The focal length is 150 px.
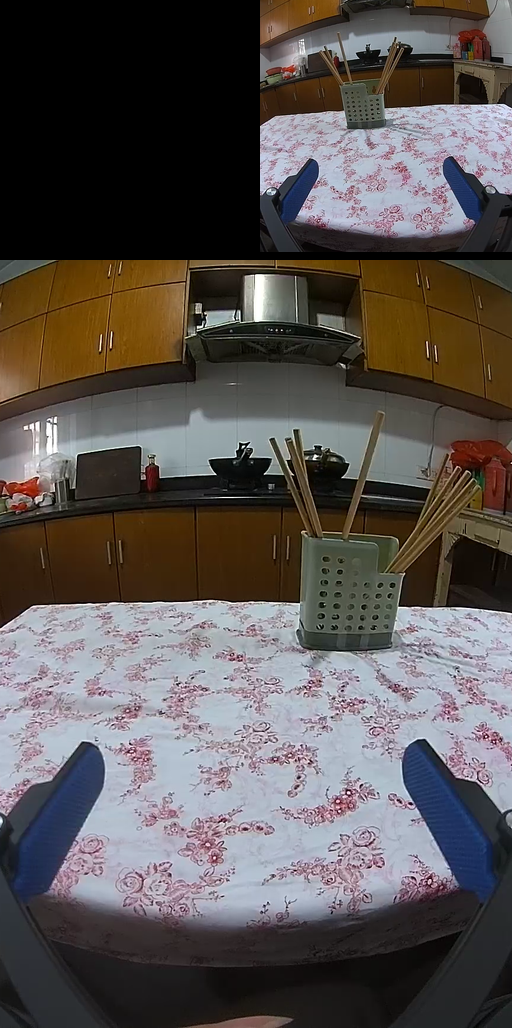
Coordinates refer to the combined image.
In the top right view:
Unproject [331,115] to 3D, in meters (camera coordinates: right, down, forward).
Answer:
(-0.232, -0.042, 0.612)

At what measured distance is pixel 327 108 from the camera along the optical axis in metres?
1.743

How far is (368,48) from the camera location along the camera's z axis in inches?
60.43

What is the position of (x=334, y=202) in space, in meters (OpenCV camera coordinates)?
(-0.089, 0.134, 0.226)

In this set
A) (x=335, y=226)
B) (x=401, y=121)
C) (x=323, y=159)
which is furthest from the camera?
(x=401, y=121)

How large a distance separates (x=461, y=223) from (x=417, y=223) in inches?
2.71

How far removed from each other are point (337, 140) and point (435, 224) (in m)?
0.342

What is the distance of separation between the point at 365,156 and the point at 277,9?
258.9 cm

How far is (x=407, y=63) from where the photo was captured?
150.4 centimetres

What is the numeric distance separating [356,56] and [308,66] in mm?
798

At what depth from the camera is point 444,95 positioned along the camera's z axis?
64.55 inches

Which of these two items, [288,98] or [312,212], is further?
[288,98]

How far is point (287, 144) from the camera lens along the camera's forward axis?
15.89 inches

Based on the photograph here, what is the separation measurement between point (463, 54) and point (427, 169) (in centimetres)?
209.7

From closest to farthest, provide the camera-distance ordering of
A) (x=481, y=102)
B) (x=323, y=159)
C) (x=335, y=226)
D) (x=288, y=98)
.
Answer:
(x=335, y=226) < (x=323, y=159) < (x=481, y=102) < (x=288, y=98)

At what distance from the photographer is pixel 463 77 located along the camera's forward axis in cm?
148.1

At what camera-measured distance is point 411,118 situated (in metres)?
0.530

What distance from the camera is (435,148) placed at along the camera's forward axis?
350 mm

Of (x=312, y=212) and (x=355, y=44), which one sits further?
(x=355, y=44)

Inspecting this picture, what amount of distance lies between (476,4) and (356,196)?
2403 mm

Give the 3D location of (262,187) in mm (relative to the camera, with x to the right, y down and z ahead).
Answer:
(-277, 146, 232)

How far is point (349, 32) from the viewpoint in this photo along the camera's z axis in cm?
184.2
